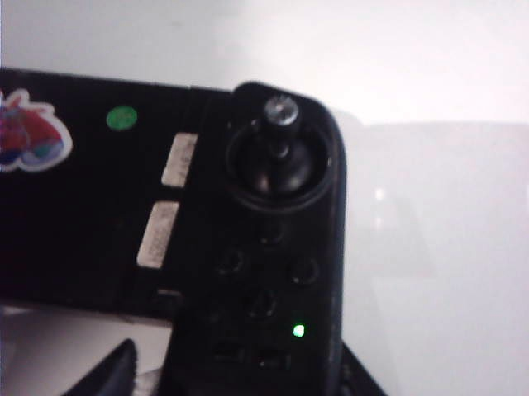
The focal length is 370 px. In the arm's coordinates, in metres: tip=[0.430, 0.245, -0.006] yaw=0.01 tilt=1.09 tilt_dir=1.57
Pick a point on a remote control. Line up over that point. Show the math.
Remote control: at (186, 206)
Going straight down, the gripper lands at: (234, 342)
Offset right in the image ≈ -0.015 m
Offset up in the image ≈ 0.031 m
Image right, in the arm's axes = (cos(yaw), sin(yaw)) = (cos(0.01), sin(0.01)) = (1.000, 0.010)
Image up, in the arm's axes = (-sin(yaw), cos(yaw)) = (-0.010, 1.000)
Move = offset right × image right + offset up × image up = -0.015 × (1.000, 0.010) + 0.031 × (-0.010, 1.000) = (-0.015, 0.031) m
Goal = tip + move = (0.430, 0.245) + (-0.015, 0.031) = (0.415, 0.276) m
Length of the move = √((-0.015)² + 0.031²) = 0.034 m
Lined up before the move (within 0.02 m)? 0.034 ≥ 0.02, so no
